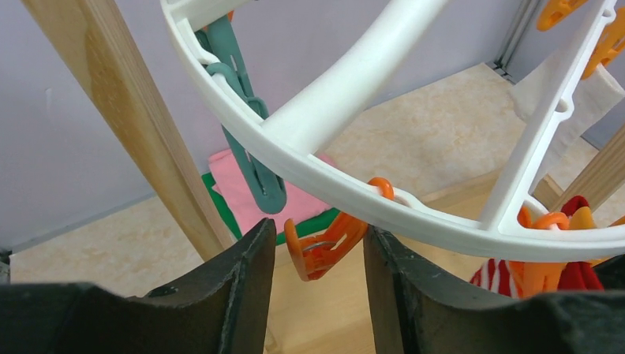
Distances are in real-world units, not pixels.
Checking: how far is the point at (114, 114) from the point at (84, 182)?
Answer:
559 millimeters
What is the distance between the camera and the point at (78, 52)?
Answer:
120 millimeters
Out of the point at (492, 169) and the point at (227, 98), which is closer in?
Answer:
The point at (227, 98)
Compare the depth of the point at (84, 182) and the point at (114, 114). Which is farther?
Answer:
The point at (84, 182)
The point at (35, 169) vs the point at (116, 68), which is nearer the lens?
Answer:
The point at (116, 68)
